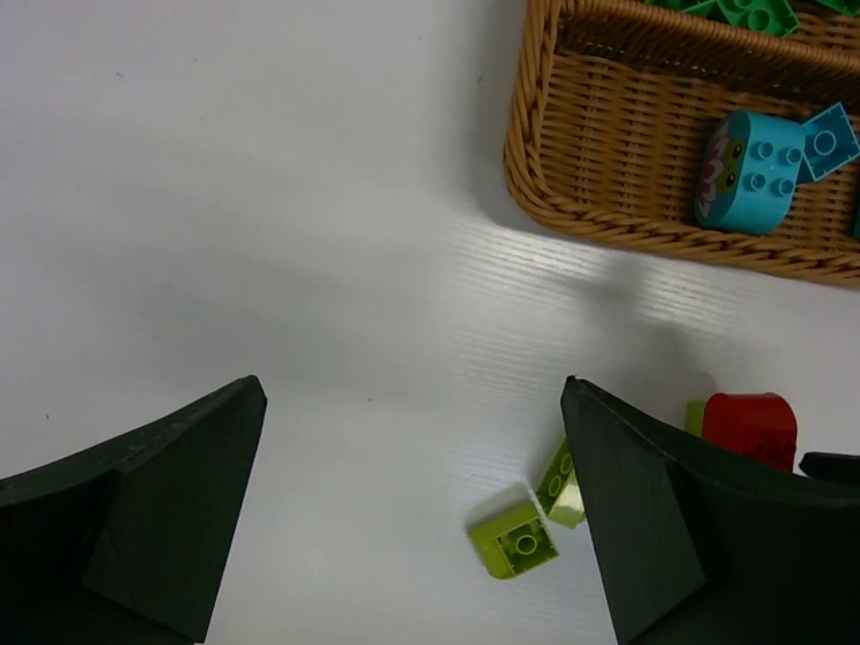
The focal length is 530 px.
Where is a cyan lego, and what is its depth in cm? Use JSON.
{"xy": [747, 182], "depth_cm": 26.9}
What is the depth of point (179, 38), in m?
0.287
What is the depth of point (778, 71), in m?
0.269
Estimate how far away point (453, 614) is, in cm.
35.1
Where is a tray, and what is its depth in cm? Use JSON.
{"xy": [625, 81], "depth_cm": 29.7}
